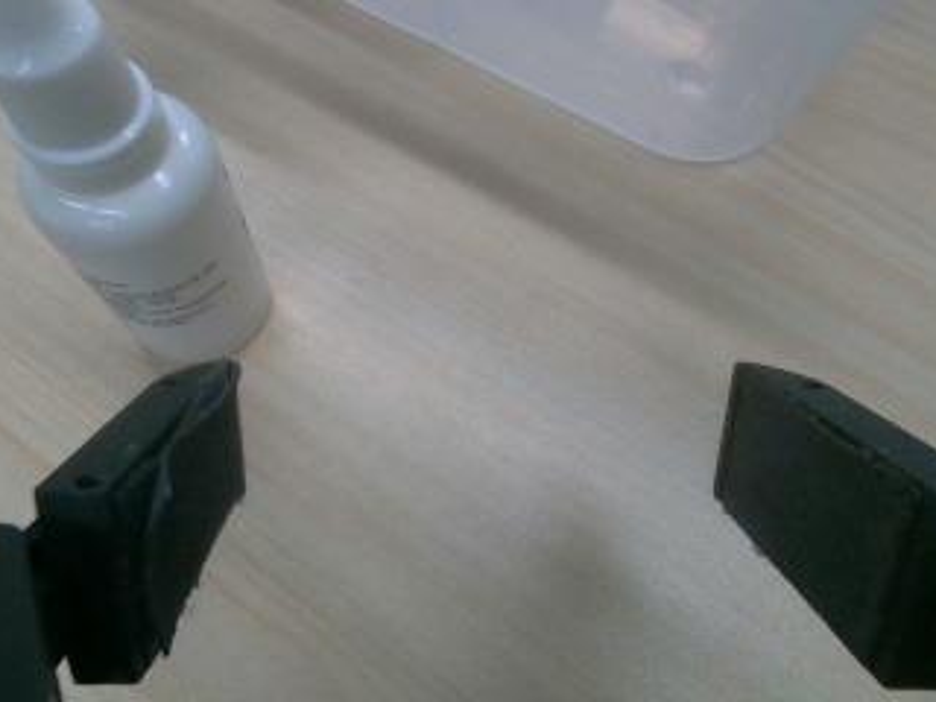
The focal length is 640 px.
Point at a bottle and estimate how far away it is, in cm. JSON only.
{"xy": [121, 174], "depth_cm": 8.8}
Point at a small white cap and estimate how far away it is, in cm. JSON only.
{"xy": [74, 95], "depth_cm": 7.7}
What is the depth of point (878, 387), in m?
0.145
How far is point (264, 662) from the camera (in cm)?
11.9
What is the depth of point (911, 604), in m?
0.063
